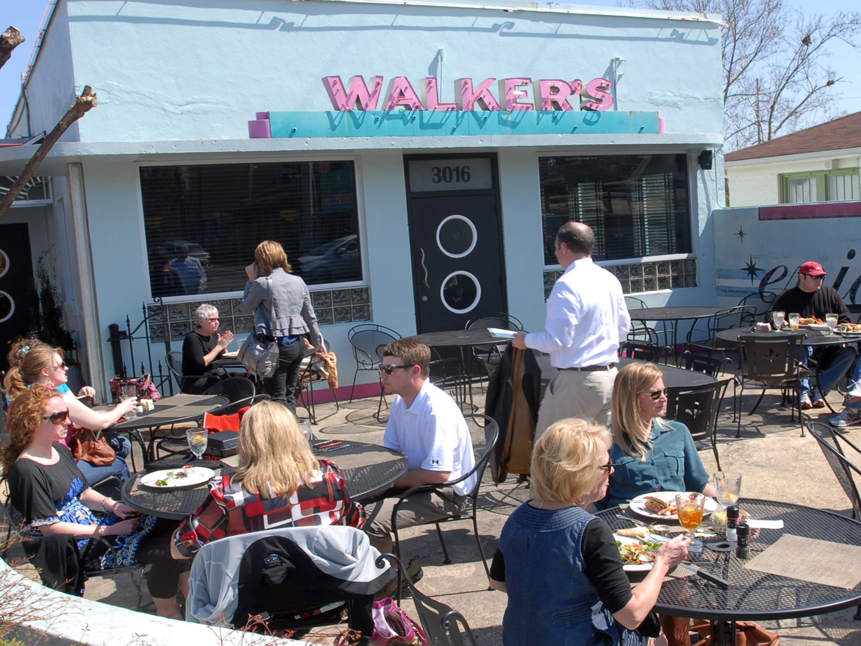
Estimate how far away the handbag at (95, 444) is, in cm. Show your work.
Endpoints: (71, 439), (116, 457)
Physical span ≈ 29.9 cm
Apparent span = √((116 − 71)² + (457 − 439)²) = 48 px
Focal length ≈ 880 px
Distance = focal length × physical span ÷ apparent span = 880 × 29.9 ÷ 48 = 548.2 cm
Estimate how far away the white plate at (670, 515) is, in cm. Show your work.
Endpoints: (627, 505), (718, 505)
Physical span ≈ 35.2 cm
Apparent span = 718 − 627 = 91 px
Distance = focal length × physical span ÷ apparent span = 880 × 35.2 ÷ 91 = 340.4 cm
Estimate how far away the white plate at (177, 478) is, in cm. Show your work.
Endpoints: (139, 483), (215, 472)
Physical span ≈ 36.6 cm
Apparent span = √((215 − 139)² + (483 − 472)²) = 77 px
Distance = focal length × physical span ÷ apparent span = 880 × 36.6 ÷ 77 = 418.3 cm
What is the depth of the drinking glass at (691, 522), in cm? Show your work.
Endpoints: (696, 492), (691, 546)
Physical span ≈ 19.1 cm
Apparent span = √((696 − 691)² + (546 − 492)²) = 54 px
Distance = focal length × physical span ÷ apparent span = 880 × 19.1 ÷ 54 = 311.3 cm
